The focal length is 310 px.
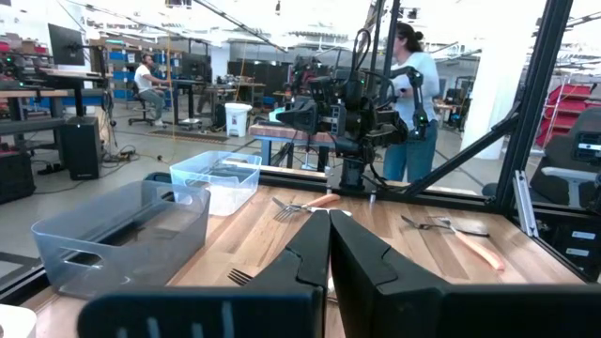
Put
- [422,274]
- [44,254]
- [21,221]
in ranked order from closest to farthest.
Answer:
[422,274]
[44,254]
[21,221]

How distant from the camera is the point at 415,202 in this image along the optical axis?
2.462 ft

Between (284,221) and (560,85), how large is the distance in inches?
222.07

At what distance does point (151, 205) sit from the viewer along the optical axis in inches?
21.47

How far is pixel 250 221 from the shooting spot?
0.586m

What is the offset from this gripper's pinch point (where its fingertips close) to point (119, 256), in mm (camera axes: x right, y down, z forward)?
(-203, 71, 210)

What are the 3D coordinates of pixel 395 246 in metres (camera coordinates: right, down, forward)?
(0.165, 0.132, 0.536)

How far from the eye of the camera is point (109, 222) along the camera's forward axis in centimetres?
46.4

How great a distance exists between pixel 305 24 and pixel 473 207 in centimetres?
451.8

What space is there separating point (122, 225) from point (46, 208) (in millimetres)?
2598

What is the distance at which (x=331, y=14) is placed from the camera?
4.520 meters

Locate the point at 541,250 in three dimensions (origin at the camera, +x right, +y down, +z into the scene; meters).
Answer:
(0.453, 0.149, 0.570)

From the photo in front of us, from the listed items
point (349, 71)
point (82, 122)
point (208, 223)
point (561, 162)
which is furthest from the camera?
point (82, 122)

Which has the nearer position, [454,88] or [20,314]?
[20,314]

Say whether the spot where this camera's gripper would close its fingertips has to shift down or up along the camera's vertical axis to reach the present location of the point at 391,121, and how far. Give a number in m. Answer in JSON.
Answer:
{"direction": "up", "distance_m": 0.152}

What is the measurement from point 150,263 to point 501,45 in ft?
16.753

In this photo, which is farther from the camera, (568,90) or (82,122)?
(568,90)

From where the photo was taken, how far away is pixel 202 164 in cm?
73.2

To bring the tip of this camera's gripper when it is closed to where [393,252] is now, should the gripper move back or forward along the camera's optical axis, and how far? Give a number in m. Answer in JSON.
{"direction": "back", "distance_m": 0.037}

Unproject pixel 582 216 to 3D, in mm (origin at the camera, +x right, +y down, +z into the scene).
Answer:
(646, 103, 695)

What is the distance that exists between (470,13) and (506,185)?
466.0 centimetres

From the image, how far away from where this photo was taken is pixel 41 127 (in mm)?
2936

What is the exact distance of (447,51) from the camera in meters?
4.555

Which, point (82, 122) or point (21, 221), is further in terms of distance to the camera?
point (82, 122)

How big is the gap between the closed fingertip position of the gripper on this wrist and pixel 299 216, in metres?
0.523

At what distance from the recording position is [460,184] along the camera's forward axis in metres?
3.679

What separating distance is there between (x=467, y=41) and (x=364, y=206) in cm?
477.4
